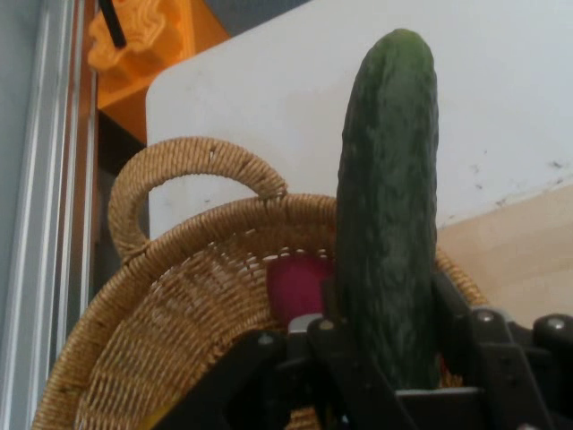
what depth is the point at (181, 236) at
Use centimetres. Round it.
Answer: approx. 32 centimeters
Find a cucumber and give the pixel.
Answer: (389, 206)
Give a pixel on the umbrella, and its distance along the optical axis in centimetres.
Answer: not in view
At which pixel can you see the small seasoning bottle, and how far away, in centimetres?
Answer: no small seasoning bottle in view
